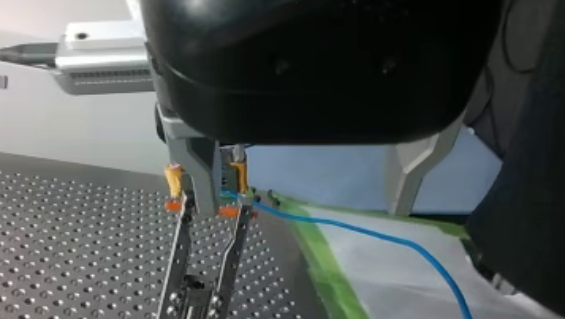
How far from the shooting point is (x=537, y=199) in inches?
26.75

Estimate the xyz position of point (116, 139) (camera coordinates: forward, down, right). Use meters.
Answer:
(1.064, -0.044, -0.370)

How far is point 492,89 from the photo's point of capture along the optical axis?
1073 millimetres

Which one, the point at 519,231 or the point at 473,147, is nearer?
the point at 519,231

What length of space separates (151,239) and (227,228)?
101 mm

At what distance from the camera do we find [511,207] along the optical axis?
72.1cm

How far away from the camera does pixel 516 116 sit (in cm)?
100.1

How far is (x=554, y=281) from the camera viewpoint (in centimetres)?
64.5

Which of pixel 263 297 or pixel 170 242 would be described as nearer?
pixel 263 297

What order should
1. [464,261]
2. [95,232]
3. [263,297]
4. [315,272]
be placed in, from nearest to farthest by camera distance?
[263,297], [95,232], [315,272], [464,261]

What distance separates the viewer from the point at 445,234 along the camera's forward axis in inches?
30.41

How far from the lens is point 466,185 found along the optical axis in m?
0.897

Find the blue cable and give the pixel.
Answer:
(405,243)

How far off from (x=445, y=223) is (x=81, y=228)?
0.586 m

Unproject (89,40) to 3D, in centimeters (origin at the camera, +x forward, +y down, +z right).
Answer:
(24.5, -6.1, -9.8)

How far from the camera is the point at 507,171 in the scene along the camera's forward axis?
0.761 meters

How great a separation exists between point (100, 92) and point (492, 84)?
995 mm

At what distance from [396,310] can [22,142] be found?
2.872 feet
